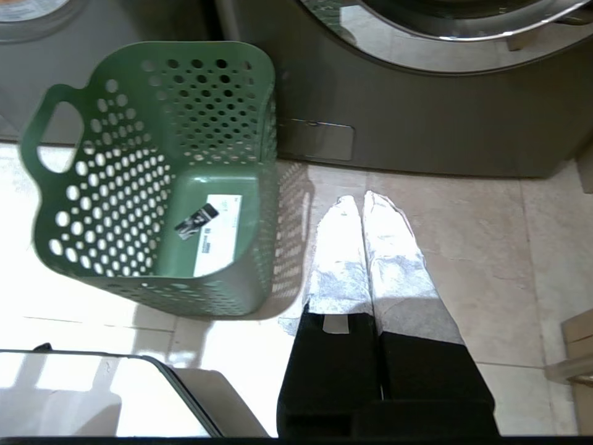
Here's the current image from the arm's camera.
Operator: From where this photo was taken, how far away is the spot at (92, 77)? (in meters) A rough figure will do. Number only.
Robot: 0.61
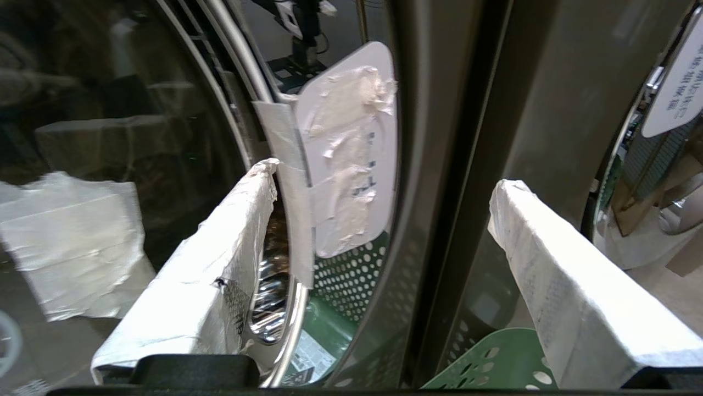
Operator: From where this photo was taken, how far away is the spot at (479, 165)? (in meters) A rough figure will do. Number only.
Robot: 0.25
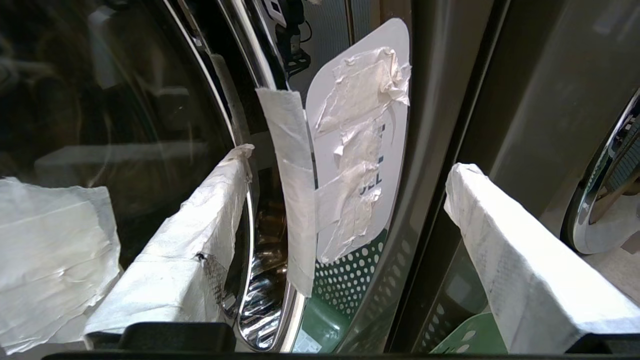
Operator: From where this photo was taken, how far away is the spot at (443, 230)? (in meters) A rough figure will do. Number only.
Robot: 0.27
